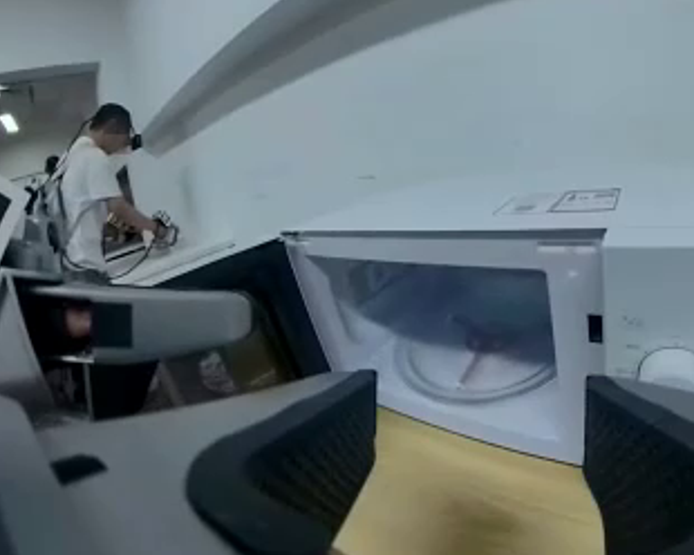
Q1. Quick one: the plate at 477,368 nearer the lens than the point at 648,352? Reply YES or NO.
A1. NO.

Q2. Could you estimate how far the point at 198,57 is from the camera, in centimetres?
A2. 117.0

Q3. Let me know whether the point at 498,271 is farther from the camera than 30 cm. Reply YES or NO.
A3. YES.

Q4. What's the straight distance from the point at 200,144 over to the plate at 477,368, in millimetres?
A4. 1841

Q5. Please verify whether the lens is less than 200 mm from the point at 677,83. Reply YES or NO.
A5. NO.

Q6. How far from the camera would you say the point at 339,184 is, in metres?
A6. 1.026

